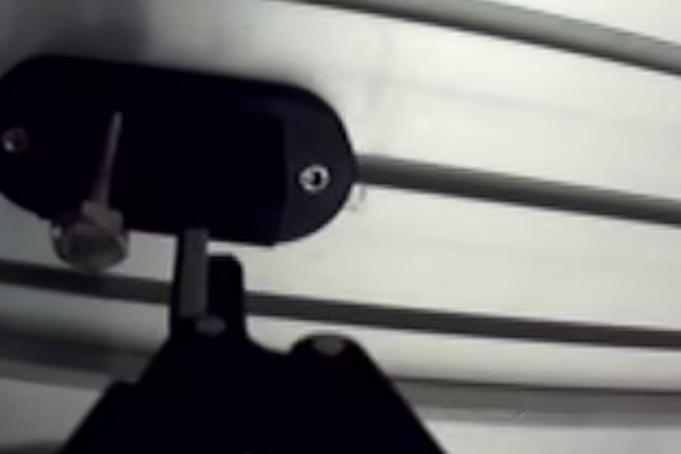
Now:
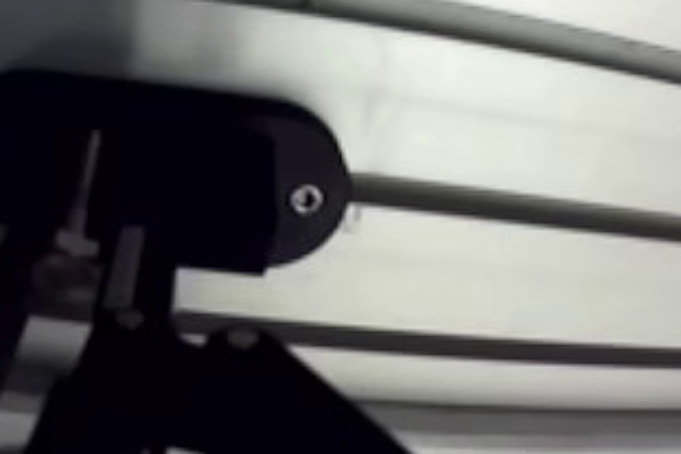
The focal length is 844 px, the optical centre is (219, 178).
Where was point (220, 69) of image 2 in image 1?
[231, 55]
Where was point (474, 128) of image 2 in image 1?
[473, 114]
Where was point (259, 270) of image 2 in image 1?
[267, 246]
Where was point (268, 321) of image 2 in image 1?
[278, 298]
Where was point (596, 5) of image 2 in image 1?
out of view
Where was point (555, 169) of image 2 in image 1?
[551, 154]
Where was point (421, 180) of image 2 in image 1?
[423, 164]
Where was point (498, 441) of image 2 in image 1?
[499, 418]
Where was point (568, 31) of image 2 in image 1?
[563, 22]
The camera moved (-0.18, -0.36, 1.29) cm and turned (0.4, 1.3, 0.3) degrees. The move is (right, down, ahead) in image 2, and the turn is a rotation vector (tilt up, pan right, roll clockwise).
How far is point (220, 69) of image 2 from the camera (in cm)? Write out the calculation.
In image 1: (231, 55)
Lens distortion: small
With the camera's turn undone = (231, 55) rotated by (-0.4, -1.3, -0.3) degrees = (211, 61)
Parallax in x = 211 - 220 = -9 px, too small to triangulate
Depth by eye ≈ 20.8 cm
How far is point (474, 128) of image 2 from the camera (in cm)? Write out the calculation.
In image 1: (473, 114)
Lens distortion: too large to triangulate
Depth by eye ≈ 21.6 cm
